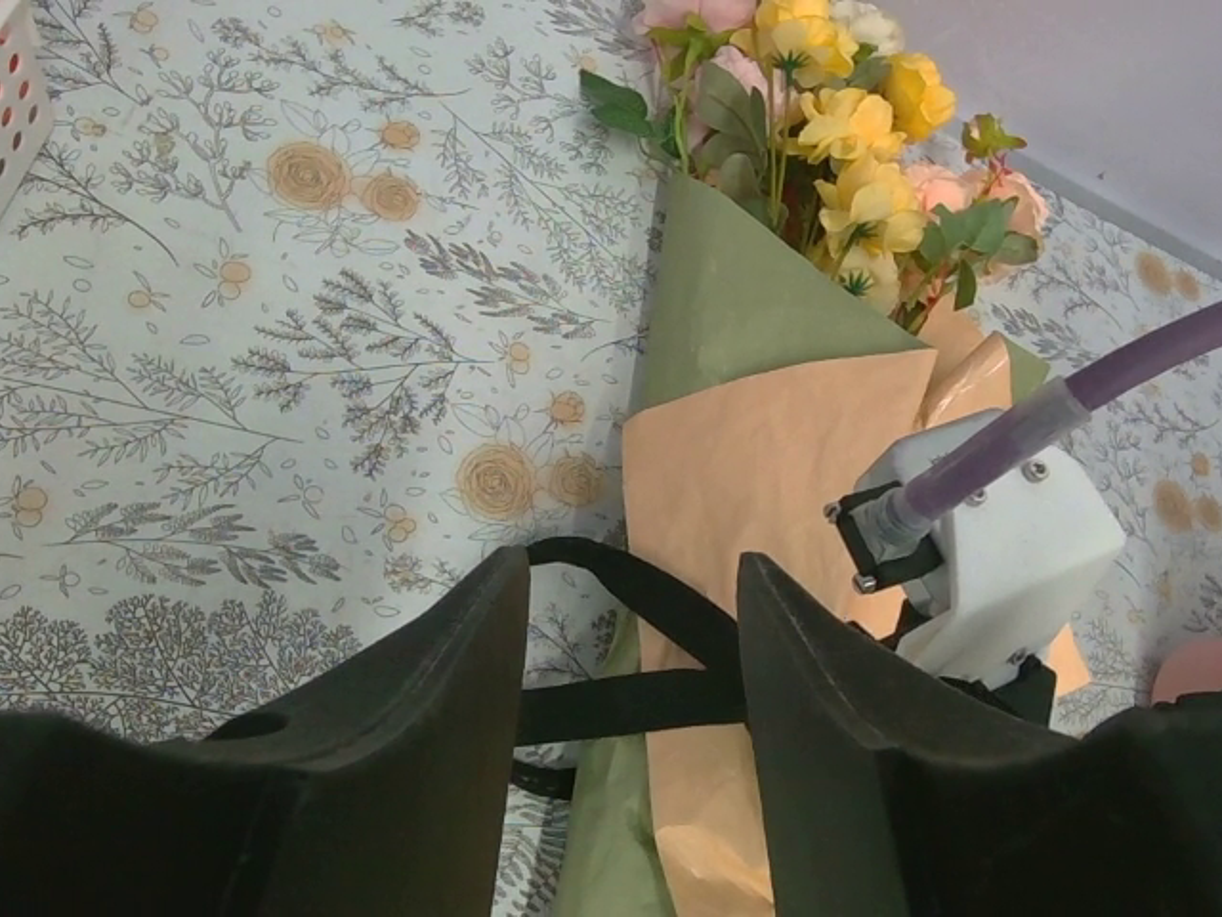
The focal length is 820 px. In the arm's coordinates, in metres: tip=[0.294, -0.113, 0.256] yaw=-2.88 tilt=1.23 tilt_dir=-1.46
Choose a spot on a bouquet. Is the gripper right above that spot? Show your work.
Bouquet: pixel (799, 104)
Spot straight below the gripper: (428, 671)
Error right in the picture ~ 0.176 m
Error up in the picture ~ 0.324 m
Picture right, in the arm's axes = (cos(yaw), sin(yaw)) = (cos(-2.88), sin(-2.88)) = (-0.966, -0.259)
Picture up, in the arm's axes = (-sin(yaw), cos(yaw)) = (0.259, -0.966)
Move = error right * picture right + error up * picture up = 0.176 * (-0.966, -0.259) + 0.324 * (0.259, -0.966) = (-0.086, -0.359) m
New position = tip + move = (0.294, -0.113) + (-0.086, -0.359) = (0.208, -0.472) m
Length of the move = sqrt((-0.086)**2 + (-0.359)**2) = 0.369 m
Lined up (within 0.02 m)? 0.369 >= 0.02, so no
